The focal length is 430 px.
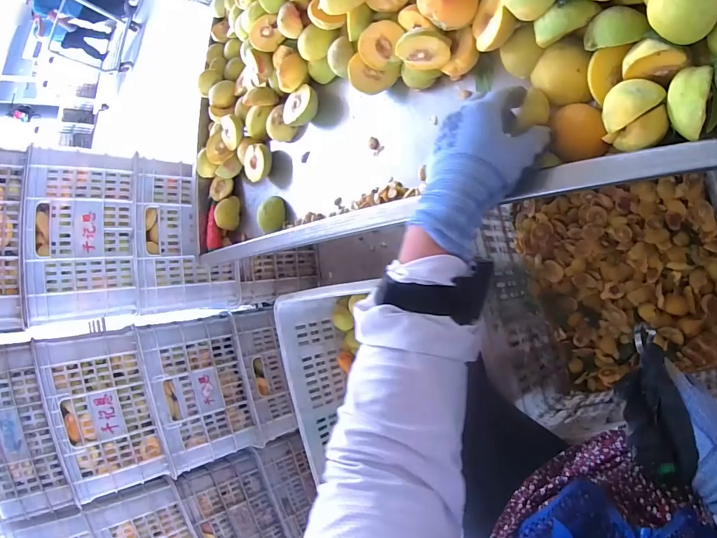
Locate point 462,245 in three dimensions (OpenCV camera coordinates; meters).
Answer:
(0.074, -0.017, 0.302)

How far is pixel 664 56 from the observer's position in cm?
23.0

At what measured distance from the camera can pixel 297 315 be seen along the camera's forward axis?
945 mm

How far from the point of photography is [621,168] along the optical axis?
27.9cm

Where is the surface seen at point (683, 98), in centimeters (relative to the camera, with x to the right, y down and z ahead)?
(22.3, -12.7, 22.6)

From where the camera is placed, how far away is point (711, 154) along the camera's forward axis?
229 millimetres

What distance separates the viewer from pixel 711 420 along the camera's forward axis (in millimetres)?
232

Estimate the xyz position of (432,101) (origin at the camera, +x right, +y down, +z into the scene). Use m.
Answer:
(0.076, -0.190, 0.462)

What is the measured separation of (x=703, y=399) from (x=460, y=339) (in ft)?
0.665

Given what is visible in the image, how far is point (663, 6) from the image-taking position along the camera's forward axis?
19.5 cm

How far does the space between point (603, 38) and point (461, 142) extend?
0.473ft

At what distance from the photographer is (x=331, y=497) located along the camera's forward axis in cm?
26.9

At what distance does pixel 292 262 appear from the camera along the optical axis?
1.190 metres

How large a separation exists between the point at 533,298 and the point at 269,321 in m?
0.726

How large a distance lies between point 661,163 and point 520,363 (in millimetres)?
400

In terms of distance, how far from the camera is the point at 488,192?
302 millimetres

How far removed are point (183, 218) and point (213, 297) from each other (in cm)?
20.3

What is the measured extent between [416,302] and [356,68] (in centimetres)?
32.2
